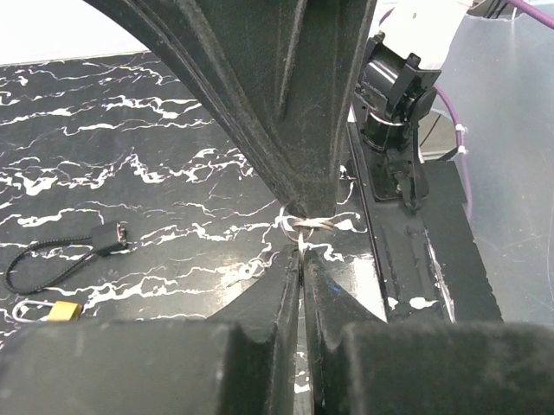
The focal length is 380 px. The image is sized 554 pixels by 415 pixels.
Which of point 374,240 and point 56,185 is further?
point 56,185

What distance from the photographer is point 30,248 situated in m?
0.47

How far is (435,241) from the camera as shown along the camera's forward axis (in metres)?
0.43

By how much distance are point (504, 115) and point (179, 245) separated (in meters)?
0.48

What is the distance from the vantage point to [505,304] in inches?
15.35

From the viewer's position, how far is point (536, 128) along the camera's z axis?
0.50 meters

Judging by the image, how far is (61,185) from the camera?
1.673 feet

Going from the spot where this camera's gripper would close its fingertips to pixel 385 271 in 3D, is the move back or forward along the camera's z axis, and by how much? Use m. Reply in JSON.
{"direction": "forward", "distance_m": 0.273}

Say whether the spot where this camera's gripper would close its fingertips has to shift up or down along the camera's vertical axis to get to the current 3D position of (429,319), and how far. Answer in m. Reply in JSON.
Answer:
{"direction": "down", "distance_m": 0.102}

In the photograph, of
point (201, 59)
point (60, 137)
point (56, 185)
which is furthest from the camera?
point (60, 137)

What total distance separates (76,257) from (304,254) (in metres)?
0.41

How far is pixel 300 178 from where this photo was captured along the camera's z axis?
11.9cm

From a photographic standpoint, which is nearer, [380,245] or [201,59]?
[201,59]

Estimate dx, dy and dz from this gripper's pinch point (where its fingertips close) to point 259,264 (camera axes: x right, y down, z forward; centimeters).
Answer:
(-2.9, 4.6, 28.5)

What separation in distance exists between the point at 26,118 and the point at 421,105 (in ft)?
1.80

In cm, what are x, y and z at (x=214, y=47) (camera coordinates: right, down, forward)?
(-1.6, -4.2, 9.9)

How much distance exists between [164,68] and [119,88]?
7.4cm

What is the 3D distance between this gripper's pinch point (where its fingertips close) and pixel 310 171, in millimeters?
42

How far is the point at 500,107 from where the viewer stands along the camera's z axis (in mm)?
519

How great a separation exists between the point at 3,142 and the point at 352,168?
48.8 cm

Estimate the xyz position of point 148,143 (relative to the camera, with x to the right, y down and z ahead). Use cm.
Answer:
(-17.6, -8.9, 53.2)

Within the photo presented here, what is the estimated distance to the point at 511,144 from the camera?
487mm

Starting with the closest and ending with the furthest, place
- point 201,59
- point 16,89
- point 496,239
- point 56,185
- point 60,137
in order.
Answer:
point 201,59, point 496,239, point 56,185, point 60,137, point 16,89

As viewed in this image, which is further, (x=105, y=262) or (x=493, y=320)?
(x=105, y=262)

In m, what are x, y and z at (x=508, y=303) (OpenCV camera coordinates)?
(0.256, 0.106, 0.390)

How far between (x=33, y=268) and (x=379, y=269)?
15.88 inches

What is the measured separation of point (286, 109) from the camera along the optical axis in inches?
4.47
